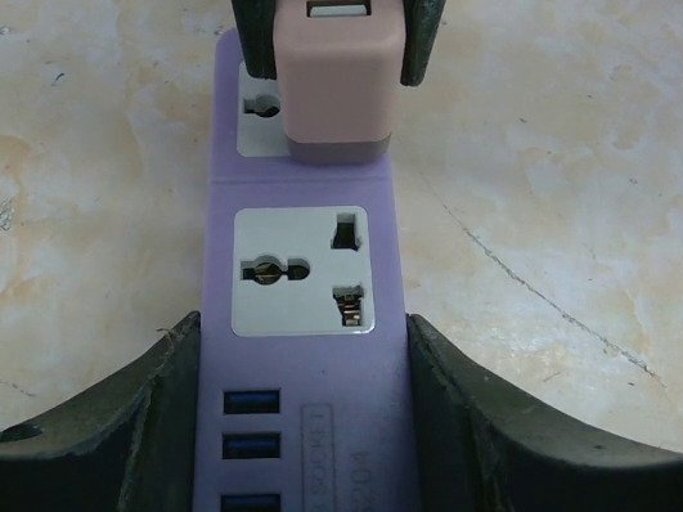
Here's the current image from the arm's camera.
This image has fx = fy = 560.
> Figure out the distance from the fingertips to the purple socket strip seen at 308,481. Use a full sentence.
The gap between the jaw tips and the purple socket strip seen at 308,481 is about 4.3 centimetres.
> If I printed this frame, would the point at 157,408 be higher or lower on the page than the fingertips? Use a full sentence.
In the frame, the point at 157,408 appears lower than the fingertips.
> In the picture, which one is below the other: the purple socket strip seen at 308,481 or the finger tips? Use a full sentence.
The purple socket strip seen at 308,481 appears below the finger tips in the picture.
